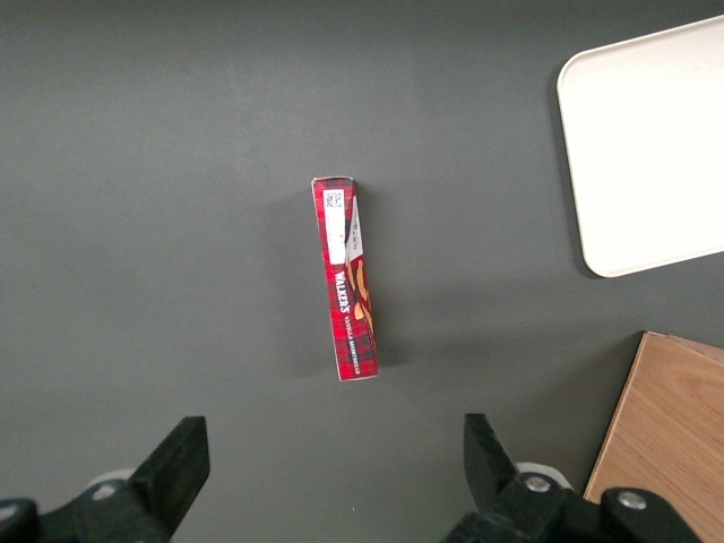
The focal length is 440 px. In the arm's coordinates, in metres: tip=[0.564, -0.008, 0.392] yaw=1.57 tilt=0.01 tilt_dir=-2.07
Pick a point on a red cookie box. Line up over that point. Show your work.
Red cookie box: pixel (347, 279)
Going straight down, the gripper lands at: (354, 282)
Error right in the picture ~ -0.006 m
Error up in the picture ~ 0.004 m
Picture right, in the arm's axes = (cos(yaw), sin(yaw)) = (cos(1.57), sin(1.57)) = (0.001, 1.000)
Picture up, in the arm's axes = (-sin(yaw), cos(yaw)) = (-1.000, 0.001)
Move = error right * picture right + error up * picture up = -0.006 * (0.001, 1.000) + 0.004 * (-1.000, 0.001) = (-0.004, -0.006) m
Goal = tip + move = (0.564, -0.008) + (-0.004, -0.006) = (0.560, -0.014) m
Distance to move = sqrt((-0.004)**2 + (-0.006)**2) = 0.007 m
Lined up before the move (within 0.02 m)? 0.007 < 0.02, so yes
